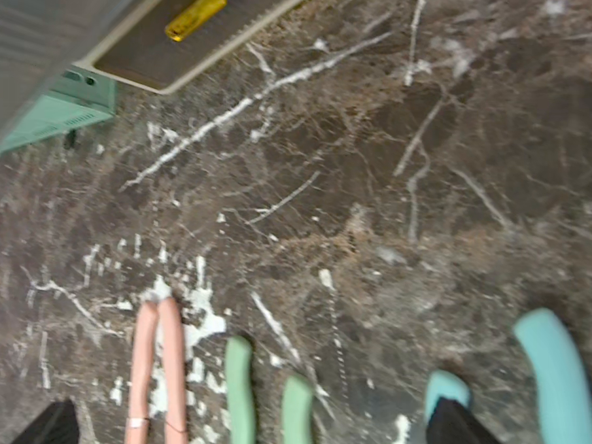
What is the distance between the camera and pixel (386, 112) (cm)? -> about 25.1 cm
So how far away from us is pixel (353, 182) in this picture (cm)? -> about 26.1 cm
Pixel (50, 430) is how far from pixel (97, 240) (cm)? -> about 37.0 cm
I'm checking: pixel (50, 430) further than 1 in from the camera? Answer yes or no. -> yes
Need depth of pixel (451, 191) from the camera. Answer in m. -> about 0.231 m
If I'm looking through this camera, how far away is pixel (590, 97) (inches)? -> about 7.9 in
